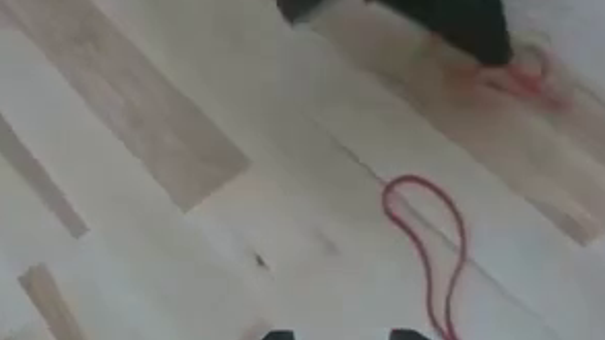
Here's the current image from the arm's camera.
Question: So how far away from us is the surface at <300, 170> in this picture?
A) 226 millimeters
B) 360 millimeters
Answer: B

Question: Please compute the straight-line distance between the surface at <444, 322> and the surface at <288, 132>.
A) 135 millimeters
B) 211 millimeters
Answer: A

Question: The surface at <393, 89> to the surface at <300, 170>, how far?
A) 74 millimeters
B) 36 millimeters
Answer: A

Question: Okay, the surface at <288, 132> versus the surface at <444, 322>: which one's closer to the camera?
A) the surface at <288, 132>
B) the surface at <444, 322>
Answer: B

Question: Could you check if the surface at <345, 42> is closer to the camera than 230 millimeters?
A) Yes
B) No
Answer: B

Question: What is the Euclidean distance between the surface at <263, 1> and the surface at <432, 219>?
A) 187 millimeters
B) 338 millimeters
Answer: A

